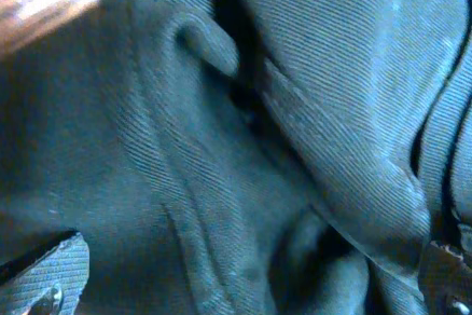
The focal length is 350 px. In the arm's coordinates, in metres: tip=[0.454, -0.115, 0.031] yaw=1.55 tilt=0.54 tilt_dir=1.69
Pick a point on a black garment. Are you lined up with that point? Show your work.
Black garment: at (289, 111)
Spot straight below the gripper: (242, 240)
Gap right in the picture ~ 0.008 m
Gap up in the picture ~ 0.040 m
Picture right, in the arm's axes = (cos(yaw), sin(yaw)) = (cos(1.55), sin(1.55)) = (0.021, 1.000)
Picture up, in the arm's axes = (-sin(yaw), cos(yaw)) = (-1.000, 0.021)
Move = gap right * picture right + gap up * picture up = 0.008 * (0.021, 1.000) + 0.040 * (-1.000, 0.021) = (-0.040, 0.009) m
Goal = tip + move = (0.454, -0.115) + (-0.040, 0.009) = (0.414, -0.106) m
Distance to move = sqrt((-0.040)**2 + 0.009**2) = 0.041 m
Lined up (within 0.02 m)? 0.041 >= 0.02, so no
